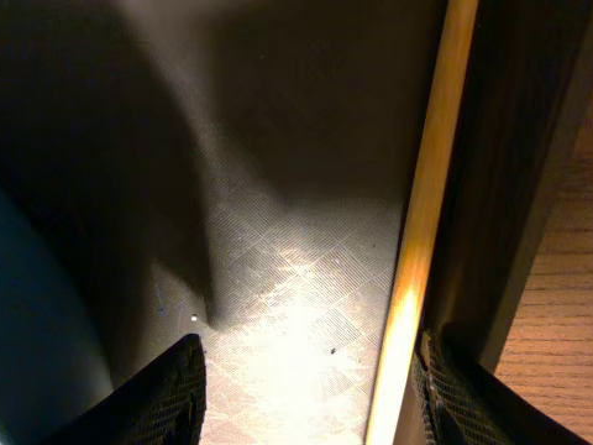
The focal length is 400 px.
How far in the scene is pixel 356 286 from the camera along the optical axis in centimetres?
9.9

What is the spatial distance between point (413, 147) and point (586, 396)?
0.089 m

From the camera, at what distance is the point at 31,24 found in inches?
3.14

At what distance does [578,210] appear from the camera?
8.7cm

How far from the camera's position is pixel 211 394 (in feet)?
0.388

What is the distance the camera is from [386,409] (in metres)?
0.112

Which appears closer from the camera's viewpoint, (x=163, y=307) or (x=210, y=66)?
(x=210, y=66)

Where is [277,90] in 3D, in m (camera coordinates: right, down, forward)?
(-0.004, -0.027, 0.081)

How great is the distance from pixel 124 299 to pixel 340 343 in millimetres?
58

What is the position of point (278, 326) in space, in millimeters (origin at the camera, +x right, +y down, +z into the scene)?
(-5, 28, 106)

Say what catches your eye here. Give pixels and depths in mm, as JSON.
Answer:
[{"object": "thin yellow stick", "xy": [425, 249], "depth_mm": 89}]

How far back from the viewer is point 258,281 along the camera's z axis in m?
0.101

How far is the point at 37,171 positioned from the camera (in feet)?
0.297

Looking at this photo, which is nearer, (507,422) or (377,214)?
(507,422)

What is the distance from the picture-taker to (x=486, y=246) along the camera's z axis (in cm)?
8.9

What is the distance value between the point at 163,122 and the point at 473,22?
65mm

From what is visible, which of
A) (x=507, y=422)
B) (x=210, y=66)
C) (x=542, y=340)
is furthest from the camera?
(x=542, y=340)

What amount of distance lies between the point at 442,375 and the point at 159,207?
7.1 centimetres
